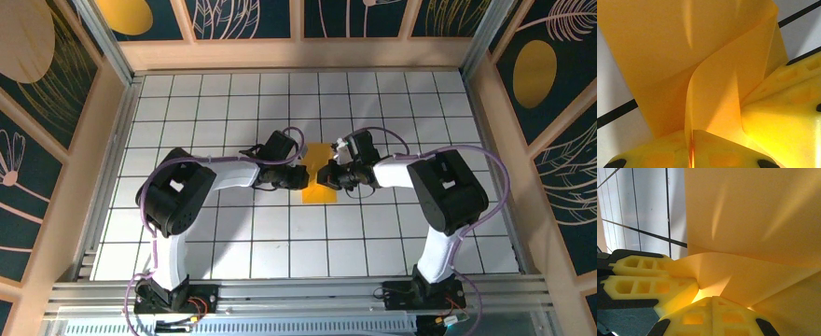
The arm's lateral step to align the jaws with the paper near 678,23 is 0.6 cm left.
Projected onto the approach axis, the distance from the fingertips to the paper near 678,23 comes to 2.1 cm.
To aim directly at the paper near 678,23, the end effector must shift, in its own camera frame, up.
